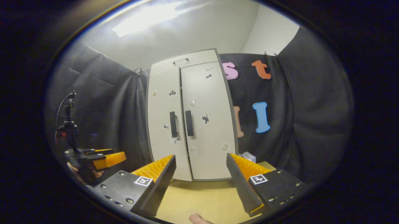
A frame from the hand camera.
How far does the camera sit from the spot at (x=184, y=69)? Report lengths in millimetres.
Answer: 603
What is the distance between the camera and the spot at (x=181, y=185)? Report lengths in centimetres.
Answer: 54.5
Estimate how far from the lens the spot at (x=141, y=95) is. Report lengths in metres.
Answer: 1.010
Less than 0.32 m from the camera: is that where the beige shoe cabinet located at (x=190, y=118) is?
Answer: no
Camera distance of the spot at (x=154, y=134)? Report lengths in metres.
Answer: 0.576
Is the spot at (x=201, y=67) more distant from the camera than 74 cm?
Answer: no
